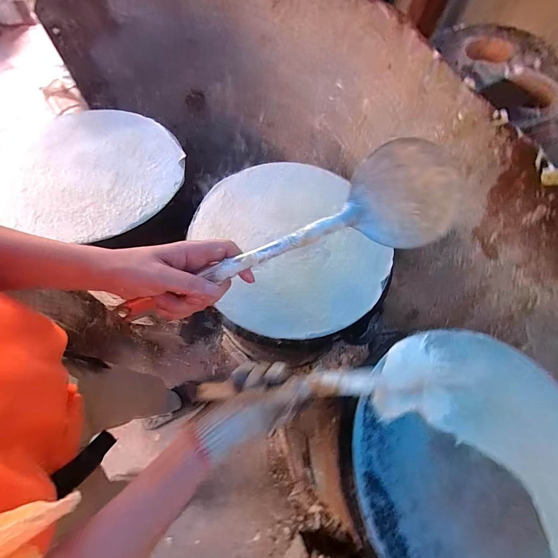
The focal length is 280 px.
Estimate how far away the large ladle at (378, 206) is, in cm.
26.8
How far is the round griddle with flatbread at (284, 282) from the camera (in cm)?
52.0
